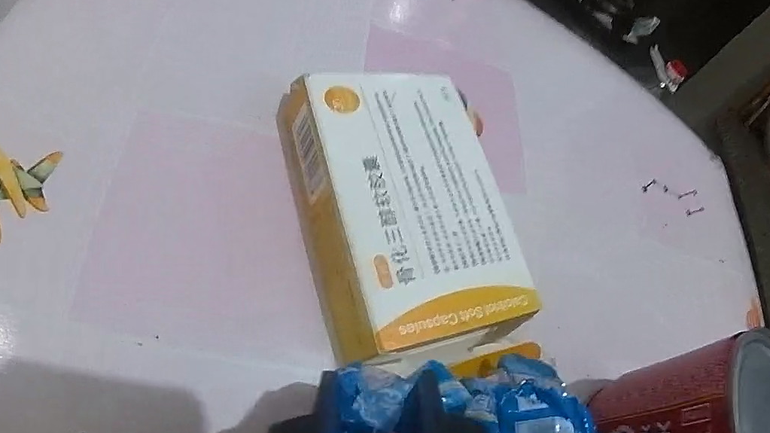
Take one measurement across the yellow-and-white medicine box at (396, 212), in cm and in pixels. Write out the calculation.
Real size: about 8.2 cm
Endpoints: (303, 240), (497, 184)
Size in pixels = sqrt((497 - 303)^2 + (240 - 184)^2) = 202 px
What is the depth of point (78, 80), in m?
0.172
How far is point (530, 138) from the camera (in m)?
0.255
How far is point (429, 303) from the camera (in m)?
0.157
